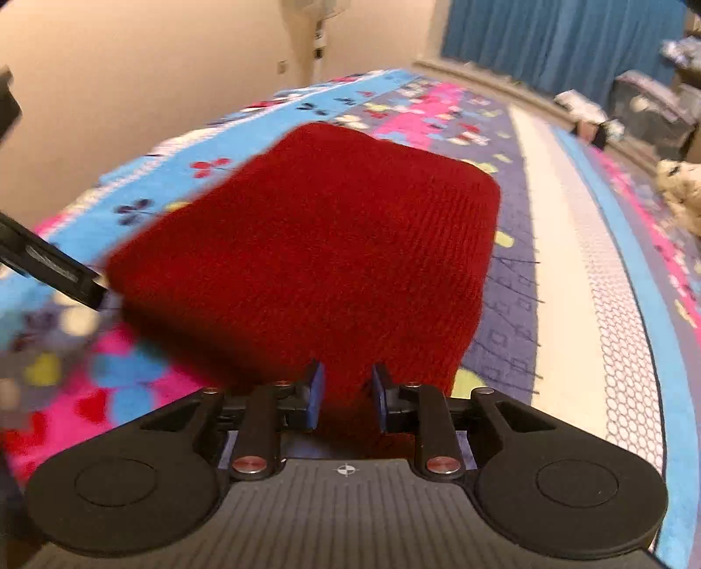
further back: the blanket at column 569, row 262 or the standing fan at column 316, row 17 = the standing fan
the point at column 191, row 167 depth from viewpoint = 36 cm
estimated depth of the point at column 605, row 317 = 28 cm
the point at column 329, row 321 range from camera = 15 cm
